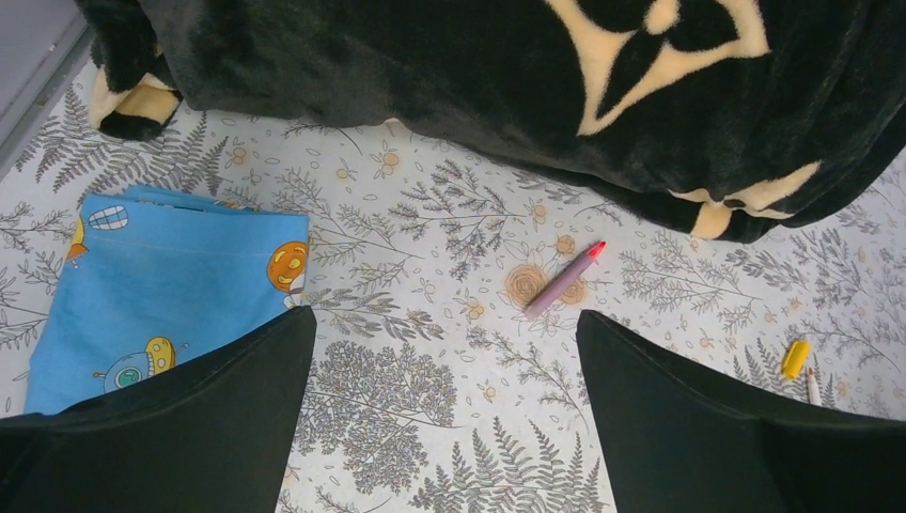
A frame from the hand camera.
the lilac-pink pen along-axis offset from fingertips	159 millimeters
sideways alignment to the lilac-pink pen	right by 95 millimeters
